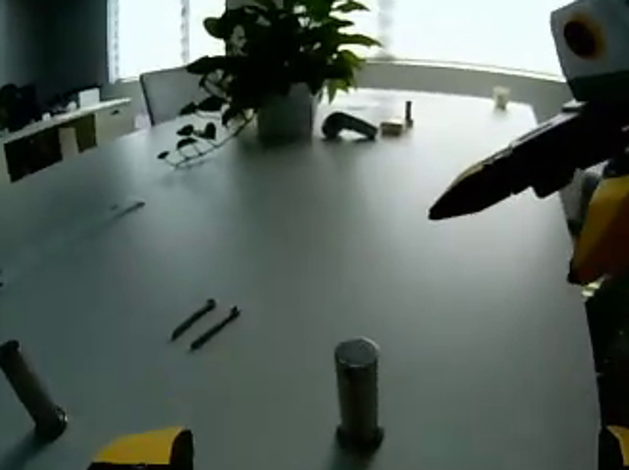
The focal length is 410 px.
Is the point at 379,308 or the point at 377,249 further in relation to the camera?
the point at 377,249

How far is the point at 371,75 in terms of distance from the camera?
2.419 meters

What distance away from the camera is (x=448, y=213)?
0.248 m

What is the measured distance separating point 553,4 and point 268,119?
1976 mm

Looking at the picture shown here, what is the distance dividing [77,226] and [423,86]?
223.0 centimetres

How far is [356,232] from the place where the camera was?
44.0 centimetres

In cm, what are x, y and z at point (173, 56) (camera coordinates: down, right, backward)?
(-159.1, -132.4, -325.8)

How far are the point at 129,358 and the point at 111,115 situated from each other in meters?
3.223

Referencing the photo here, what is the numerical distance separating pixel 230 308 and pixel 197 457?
14.1 centimetres

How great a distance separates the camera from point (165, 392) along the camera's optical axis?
242 millimetres

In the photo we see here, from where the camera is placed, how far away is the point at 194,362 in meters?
0.268

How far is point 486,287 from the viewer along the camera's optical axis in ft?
1.075

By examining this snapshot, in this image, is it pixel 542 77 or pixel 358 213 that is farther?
pixel 542 77

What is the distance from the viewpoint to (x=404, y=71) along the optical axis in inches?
91.35

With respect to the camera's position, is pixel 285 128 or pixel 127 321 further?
pixel 285 128

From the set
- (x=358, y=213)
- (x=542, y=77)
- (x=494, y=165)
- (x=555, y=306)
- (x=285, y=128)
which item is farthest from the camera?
(x=542, y=77)

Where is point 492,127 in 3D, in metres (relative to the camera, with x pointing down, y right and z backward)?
(-0.310, 0.485, -1.029)

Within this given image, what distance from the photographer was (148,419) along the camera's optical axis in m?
0.221

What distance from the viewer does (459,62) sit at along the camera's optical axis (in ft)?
7.090

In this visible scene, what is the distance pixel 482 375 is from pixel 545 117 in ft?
7.493

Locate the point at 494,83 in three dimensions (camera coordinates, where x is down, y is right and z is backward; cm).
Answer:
(-91.1, 101.2, -209.1)

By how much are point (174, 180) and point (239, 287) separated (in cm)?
38.5

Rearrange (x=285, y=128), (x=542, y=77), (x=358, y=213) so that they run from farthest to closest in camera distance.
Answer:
(x=542, y=77)
(x=285, y=128)
(x=358, y=213)
